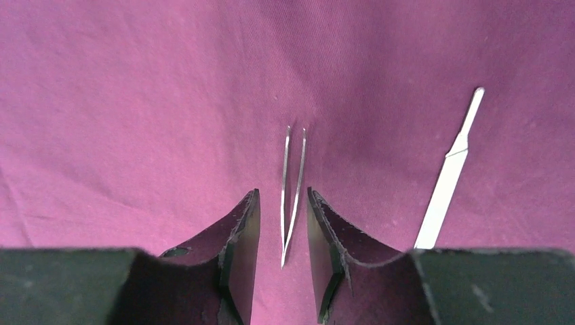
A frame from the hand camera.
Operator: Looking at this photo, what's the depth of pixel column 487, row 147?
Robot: 14.3 centimeters
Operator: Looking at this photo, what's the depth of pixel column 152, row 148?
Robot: 17.3 centimeters
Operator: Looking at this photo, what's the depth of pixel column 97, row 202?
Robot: 19.9 centimeters
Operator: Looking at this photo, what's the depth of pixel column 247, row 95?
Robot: 15.1 centimeters
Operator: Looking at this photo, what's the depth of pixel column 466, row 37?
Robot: 12.5 centimeters
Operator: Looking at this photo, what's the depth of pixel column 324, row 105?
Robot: 14.7 centimeters
